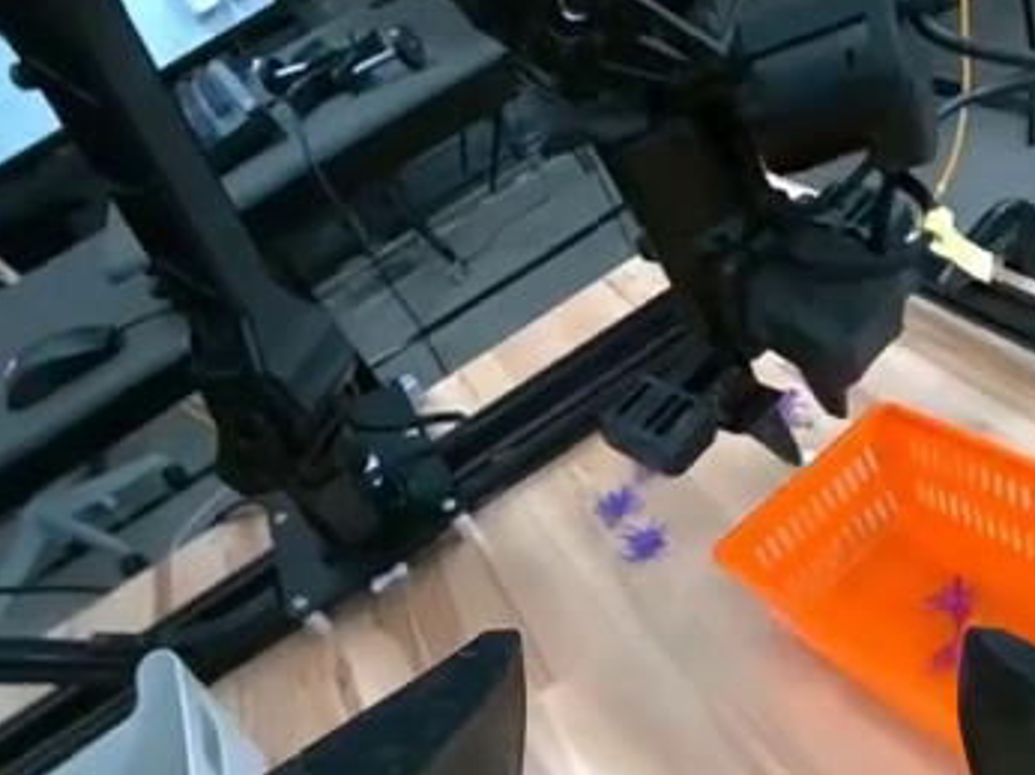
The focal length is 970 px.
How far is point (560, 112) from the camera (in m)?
0.384
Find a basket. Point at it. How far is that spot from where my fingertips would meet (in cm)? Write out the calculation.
Where the fingertips would meet: at (758, 667), depth ~ 10.9 cm
Basket: at (922, 519), depth ~ 46.0 cm
Ahead = object depth - fingertip depth = 46.0 - 10.9 = 35.1 cm
Right of the fingertips ~ 11.2 cm
Down from the fingertips ~ -1.0 cm
Total distance = sqrt(ahead**2 + right**2 + down**2) = sqrt(35.1**2 + 11.2**2 + (-1.0)**2) = 36.9 cm
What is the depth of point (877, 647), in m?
0.421
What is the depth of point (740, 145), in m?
0.379
